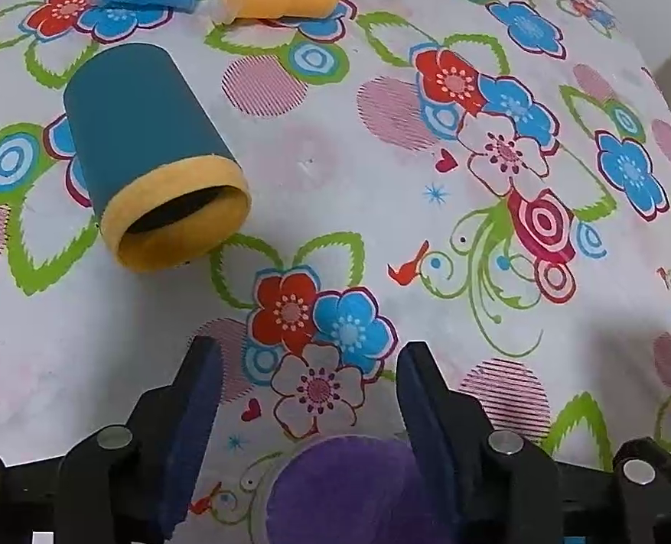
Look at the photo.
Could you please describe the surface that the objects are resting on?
A white, flower-patterned tablecloth

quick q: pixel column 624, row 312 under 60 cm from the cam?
yes

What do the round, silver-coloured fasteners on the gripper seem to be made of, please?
Metal

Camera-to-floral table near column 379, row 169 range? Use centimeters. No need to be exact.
26 cm

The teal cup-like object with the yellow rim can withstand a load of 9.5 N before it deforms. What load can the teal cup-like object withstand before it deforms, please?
9.5 N

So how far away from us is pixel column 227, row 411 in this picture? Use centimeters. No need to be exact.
19 cm

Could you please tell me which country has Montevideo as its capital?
Uruguay

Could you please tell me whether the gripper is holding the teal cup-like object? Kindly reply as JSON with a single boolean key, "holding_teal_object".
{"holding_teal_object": false}

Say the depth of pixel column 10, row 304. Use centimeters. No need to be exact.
19 cm

